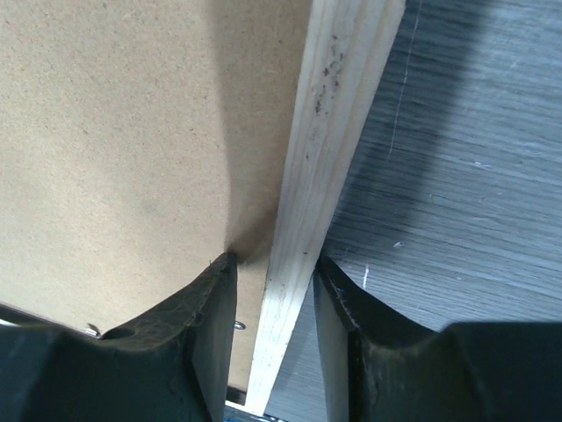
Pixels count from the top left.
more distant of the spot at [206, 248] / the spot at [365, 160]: spot at [206, 248]
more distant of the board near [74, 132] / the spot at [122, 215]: spot at [122, 215]
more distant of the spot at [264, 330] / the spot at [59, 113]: spot at [264, 330]
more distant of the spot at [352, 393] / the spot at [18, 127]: spot at [18, 127]
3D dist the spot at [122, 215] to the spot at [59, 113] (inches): 2
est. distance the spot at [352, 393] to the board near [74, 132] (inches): 4
